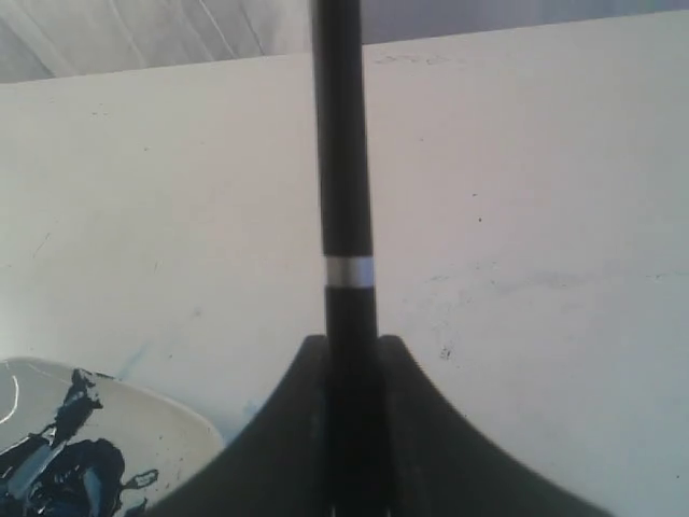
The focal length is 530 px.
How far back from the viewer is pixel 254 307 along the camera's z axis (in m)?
0.375

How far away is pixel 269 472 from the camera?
0.233 feet

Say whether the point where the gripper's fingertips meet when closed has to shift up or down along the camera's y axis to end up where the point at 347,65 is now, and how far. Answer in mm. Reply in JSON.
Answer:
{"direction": "up", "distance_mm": 67}

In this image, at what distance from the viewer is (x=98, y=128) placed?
60.7cm

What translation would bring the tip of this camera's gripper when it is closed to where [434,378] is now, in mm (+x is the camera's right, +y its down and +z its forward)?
(50, 47, 180)

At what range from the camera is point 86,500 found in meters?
0.320

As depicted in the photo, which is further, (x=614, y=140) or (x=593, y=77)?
(x=593, y=77)

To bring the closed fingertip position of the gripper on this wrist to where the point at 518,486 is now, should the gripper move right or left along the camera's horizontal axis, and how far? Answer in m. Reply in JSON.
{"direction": "right", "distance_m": 0.020}

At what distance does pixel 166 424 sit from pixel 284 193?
196 mm

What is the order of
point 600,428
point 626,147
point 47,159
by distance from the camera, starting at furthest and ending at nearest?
point 47,159
point 626,147
point 600,428

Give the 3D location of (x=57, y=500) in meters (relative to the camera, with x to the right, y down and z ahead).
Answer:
(-0.174, 0.161, 0.326)

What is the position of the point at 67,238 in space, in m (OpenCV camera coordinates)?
(-0.258, 0.003, 0.500)

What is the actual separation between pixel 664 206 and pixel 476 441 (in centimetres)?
29.5

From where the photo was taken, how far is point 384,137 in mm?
436

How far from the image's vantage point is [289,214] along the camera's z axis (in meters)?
0.420

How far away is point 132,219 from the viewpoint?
484mm

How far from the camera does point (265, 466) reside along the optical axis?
2.85 inches

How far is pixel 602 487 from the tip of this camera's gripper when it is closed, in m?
0.187

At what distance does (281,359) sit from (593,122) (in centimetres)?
26.8

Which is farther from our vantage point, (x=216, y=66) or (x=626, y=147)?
(x=216, y=66)

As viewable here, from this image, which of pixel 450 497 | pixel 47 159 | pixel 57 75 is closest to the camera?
pixel 450 497

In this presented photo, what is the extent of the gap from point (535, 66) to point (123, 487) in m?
0.415

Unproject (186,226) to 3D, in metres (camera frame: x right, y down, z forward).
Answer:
(-0.133, -0.008, 0.453)

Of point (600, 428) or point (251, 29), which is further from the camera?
point (251, 29)

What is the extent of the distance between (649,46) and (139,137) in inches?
18.79

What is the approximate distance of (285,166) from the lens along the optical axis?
45.7 cm

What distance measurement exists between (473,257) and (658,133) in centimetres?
14.7
